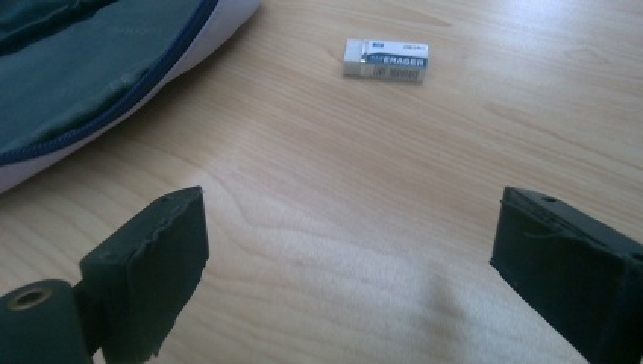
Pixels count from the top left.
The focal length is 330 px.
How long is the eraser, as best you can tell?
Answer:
~4.2 centimeters.
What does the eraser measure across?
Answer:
~1.9 centimeters.
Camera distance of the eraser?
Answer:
~16.8 centimeters.
